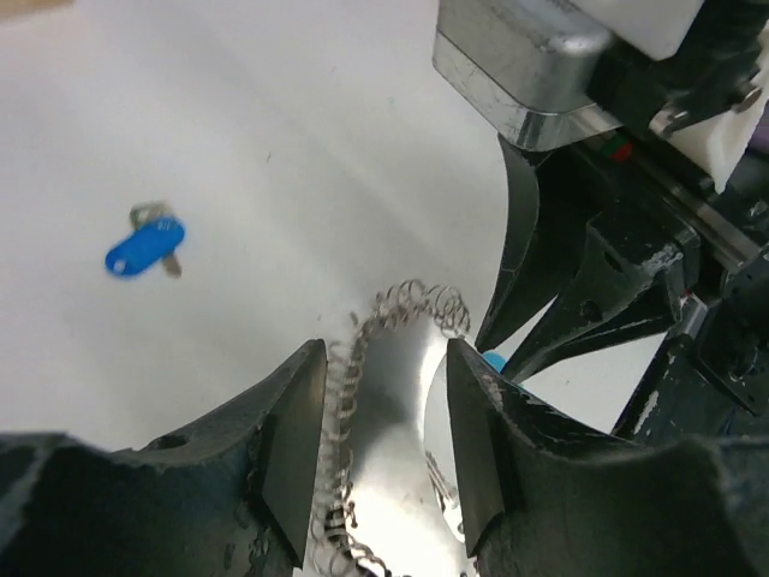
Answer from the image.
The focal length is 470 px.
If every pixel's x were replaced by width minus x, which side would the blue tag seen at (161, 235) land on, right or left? right
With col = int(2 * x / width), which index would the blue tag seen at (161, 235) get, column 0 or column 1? column 0
